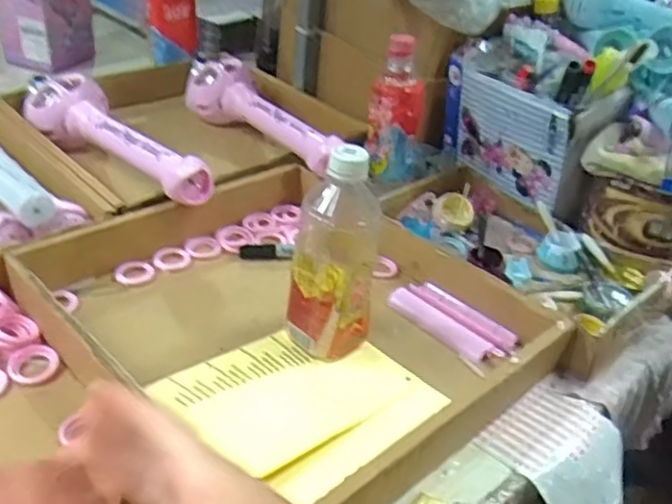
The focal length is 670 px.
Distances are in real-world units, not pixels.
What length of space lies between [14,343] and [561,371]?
18.80 inches

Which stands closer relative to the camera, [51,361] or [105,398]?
[105,398]

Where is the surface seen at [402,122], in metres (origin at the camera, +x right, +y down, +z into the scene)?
(0.075, -0.146, 0.750)

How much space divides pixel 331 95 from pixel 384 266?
362mm

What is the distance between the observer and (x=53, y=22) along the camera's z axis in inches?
40.62

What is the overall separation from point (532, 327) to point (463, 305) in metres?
0.070

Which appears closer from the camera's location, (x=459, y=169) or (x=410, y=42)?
(x=410, y=42)

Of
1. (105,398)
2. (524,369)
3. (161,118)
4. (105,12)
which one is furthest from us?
(105,12)

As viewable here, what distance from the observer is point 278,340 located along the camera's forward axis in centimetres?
59.1

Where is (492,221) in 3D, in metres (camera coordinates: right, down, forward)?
(0.192, -0.037, 0.817)

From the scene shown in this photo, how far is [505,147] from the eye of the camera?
784 mm

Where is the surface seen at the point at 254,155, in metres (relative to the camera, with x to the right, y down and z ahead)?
(-0.114, -0.135, 0.933)

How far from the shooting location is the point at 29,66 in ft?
3.478

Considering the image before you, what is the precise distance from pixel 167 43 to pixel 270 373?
67.5 cm

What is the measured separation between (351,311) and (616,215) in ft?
1.149

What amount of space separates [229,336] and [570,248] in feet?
1.312

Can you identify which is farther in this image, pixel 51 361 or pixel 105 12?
pixel 105 12

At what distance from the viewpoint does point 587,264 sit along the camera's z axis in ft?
2.334

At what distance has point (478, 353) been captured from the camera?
613mm

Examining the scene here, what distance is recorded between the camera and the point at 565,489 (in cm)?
51.7

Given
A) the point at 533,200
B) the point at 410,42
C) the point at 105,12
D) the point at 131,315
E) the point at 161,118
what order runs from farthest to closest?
the point at 105,12 > the point at 161,118 > the point at 533,200 > the point at 410,42 > the point at 131,315

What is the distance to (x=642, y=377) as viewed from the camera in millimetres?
635

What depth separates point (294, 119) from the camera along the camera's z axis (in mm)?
806
